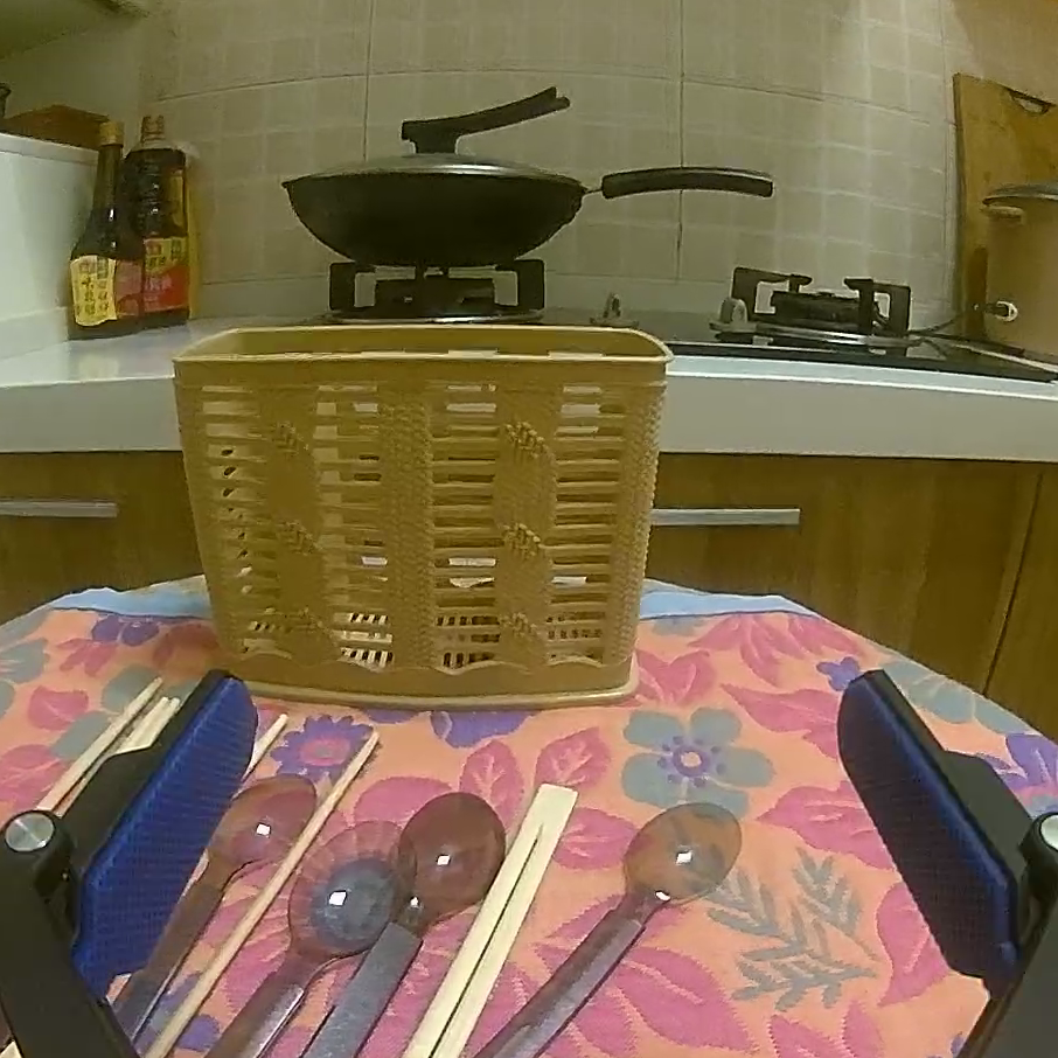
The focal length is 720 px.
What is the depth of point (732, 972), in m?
0.165
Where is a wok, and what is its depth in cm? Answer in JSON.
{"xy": [440, 202], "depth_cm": 59.5}
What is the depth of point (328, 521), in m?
0.258
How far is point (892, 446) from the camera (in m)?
0.451
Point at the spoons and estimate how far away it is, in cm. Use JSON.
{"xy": [440, 858], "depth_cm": 20.4}
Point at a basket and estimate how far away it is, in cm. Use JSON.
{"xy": [420, 535], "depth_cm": 26.1}
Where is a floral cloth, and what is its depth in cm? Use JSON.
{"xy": [789, 1013], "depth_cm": 15.0}
